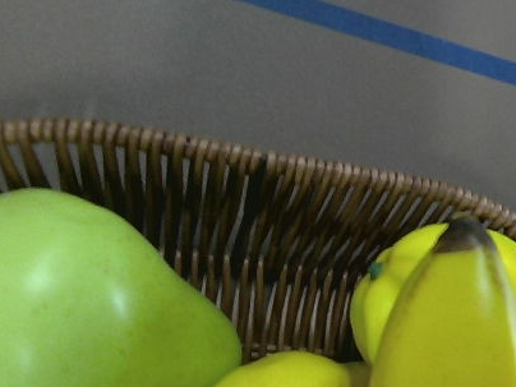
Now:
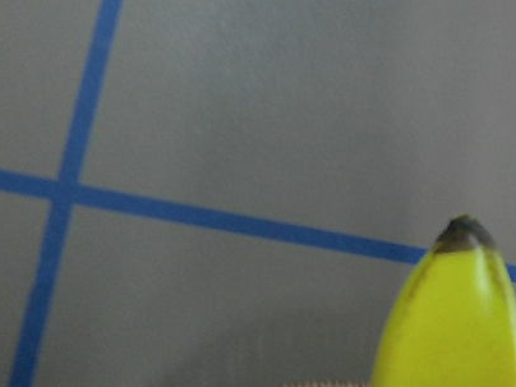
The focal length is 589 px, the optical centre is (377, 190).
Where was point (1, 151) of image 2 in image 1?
out of view
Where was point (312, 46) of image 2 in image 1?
out of view
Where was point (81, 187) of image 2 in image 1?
out of view
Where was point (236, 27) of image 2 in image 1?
out of view
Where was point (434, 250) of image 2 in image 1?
moved
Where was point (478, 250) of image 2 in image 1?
moved
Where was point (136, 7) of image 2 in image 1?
out of view
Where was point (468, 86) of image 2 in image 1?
out of view
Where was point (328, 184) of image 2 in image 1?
out of view
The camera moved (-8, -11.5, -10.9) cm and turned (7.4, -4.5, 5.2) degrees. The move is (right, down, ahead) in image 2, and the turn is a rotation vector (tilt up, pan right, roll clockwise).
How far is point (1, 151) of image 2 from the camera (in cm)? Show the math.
Match in image 1: out of view, so can't triangulate
Estimated depth: about 31.7 cm
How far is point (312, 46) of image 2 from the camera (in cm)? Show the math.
Match in image 1: out of view, so can't triangulate
Estimated depth: about 36.8 cm
